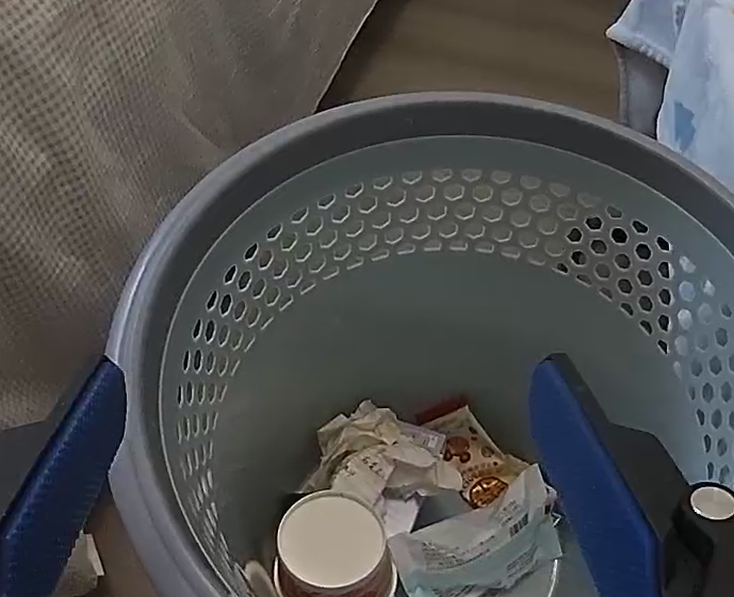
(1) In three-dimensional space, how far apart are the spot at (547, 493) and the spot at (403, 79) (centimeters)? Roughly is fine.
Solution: From the spot at (547, 493) to the spot at (403, 79) it is 81 centimeters.
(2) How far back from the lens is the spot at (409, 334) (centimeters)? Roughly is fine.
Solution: Seen from the camera, the spot at (409, 334) lies at a depth of 38 centimeters.
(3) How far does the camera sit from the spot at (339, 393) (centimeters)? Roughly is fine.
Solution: The spot at (339, 393) lies at roughly 39 centimeters from the camera.
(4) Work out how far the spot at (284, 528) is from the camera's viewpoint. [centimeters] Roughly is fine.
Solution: Relative to the camera, the spot at (284, 528) sits at a depth of 30 centimeters.
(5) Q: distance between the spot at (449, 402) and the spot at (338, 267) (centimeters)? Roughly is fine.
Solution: Going straight from the spot at (449, 402) to the spot at (338, 267) covers 15 centimeters.
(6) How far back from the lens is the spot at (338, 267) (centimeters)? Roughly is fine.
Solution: The image puts the spot at (338, 267) at a depth of 32 centimeters.
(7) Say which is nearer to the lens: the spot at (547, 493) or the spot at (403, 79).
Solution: In the comparison between the spot at (547, 493) and the spot at (403, 79), the closer to the camera is the spot at (547, 493).
